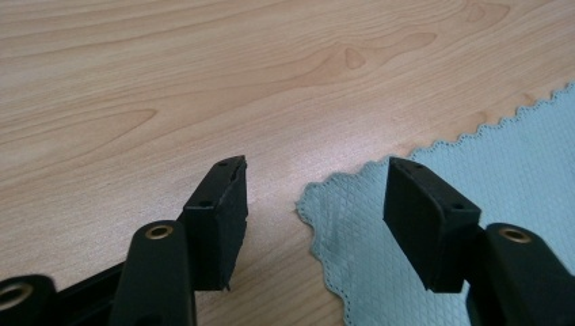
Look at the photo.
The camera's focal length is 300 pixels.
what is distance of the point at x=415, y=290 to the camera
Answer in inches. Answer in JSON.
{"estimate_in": 4.4}

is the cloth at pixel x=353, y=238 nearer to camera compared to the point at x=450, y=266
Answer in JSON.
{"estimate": false}

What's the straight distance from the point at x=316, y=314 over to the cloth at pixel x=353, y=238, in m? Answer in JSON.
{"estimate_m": 0.031}

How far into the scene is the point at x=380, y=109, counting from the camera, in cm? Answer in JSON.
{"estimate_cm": 14.7}

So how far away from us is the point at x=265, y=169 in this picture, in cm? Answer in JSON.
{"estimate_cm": 12.7}

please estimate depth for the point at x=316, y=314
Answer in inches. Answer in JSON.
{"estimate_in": 4.1}

